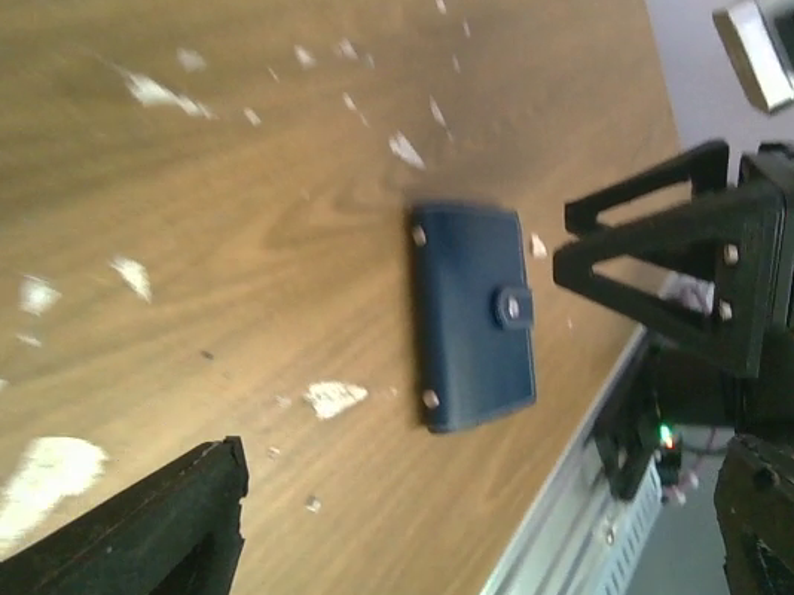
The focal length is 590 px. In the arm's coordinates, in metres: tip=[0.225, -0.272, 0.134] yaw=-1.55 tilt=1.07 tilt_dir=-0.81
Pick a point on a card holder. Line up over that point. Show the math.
Card holder: at (473, 307)
Going straight down, the gripper lands at: (136, 434)
Offset right in the image ≈ 0.138 m
Offset up in the image ≈ 0.048 m
Image right, in the arm's axes = (cos(yaw), sin(yaw)) = (cos(-1.55), sin(-1.55)) = (0.021, -1.000)
Image up, in the arm's axes = (-sin(yaw), cos(yaw)) = (1.000, 0.021)
Move = offset right × image right + offset up × image up = 0.138 × (0.021, -1.000) + 0.048 × (1.000, 0.021) = (0.051, -0.137) m
Goal = tip + move = (0.225, -0.272) + (0.051, -0.137) = (0.276, -0.409) m
Length of the move = √(0.051² + (-0.137)²) = 0.146 m
Lined up already (within 0.02 m)? 0.146 ≥ 0.02, so no
